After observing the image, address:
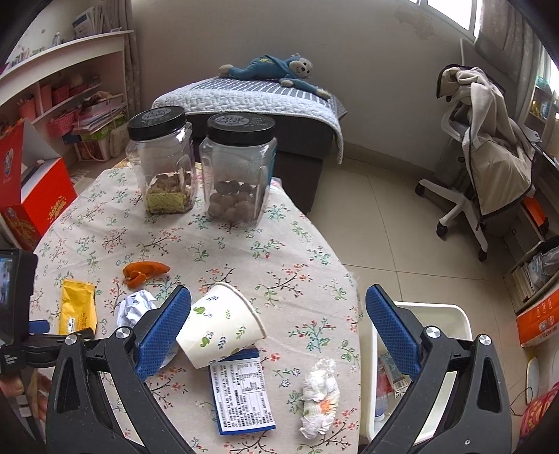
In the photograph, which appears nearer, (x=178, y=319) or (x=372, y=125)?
(x=178, y=319)

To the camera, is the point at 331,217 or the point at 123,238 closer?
the point at 123,238

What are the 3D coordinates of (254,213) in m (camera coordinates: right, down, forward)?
(-0.039, -0.023, 0.331)

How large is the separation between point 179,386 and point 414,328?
23.2 centimetres

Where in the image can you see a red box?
(33, 206)

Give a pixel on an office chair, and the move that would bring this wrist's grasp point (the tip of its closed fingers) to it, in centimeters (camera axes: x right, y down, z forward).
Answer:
(461, 205), offset (92.5, -15.6, 68.0)

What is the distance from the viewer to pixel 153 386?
0.523 feet

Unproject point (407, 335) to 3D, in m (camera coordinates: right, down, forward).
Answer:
(0.050, 0.042, 0.066)

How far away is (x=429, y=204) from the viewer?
0.979m

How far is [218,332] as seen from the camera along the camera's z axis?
17.5cm

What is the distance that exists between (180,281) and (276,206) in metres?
0.206

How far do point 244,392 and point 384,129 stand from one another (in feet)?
4.142

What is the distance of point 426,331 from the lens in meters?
0.062

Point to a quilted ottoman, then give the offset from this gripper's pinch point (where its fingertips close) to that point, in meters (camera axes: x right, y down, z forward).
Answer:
[252,101], offset (-0.072, -0.363, 0.355)

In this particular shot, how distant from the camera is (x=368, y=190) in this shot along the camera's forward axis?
37.42 inches

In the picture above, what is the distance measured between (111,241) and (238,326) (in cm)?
26.5

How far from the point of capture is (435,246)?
760 mm

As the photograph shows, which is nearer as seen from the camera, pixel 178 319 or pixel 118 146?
pixel 178 319

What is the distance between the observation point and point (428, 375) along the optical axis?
0.043m

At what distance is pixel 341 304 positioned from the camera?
26.8 cm

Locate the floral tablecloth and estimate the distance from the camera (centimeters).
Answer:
[297,251], 32.5 centimeters

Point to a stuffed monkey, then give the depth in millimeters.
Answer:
(276, 72), 659 millimeters
